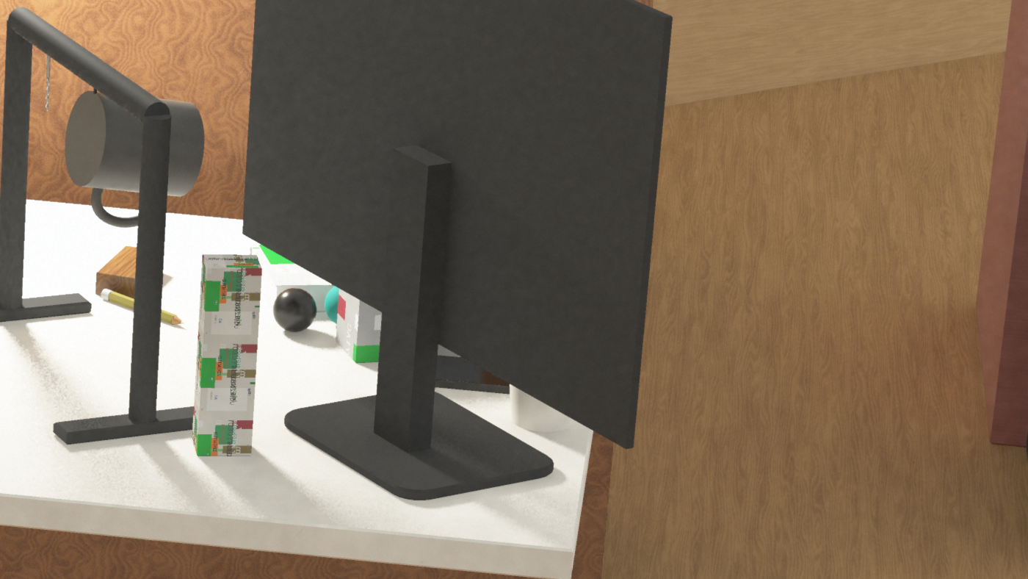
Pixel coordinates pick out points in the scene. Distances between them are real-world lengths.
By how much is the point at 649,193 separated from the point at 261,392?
1.938 ft

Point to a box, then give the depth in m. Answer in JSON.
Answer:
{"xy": [227, 355], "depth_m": 3.708}

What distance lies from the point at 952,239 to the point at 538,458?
11.623 ft

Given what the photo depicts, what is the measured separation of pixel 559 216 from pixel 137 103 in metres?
0.408

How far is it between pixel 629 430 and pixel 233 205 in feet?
3.566

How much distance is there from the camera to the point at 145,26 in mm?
4455

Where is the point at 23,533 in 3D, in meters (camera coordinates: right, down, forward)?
(-0.544, 0.270, 4.653)

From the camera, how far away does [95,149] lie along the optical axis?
3796 millimetres

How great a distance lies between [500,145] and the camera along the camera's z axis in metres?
3.619

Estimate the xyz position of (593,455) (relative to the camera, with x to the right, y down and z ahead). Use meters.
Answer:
(0.087, 0.182, 4.575)

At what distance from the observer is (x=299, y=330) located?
405.2cm

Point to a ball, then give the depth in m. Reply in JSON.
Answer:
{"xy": [294, 309], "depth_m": 4.038}

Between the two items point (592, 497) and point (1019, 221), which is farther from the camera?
point (1019, 221)

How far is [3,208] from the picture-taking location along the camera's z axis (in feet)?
13.116

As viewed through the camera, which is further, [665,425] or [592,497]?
[665,425]

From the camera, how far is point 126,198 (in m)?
4.518

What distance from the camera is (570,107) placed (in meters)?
3.527

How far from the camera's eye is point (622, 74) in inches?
136.32

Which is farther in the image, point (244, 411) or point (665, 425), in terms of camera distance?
point (665, 425)
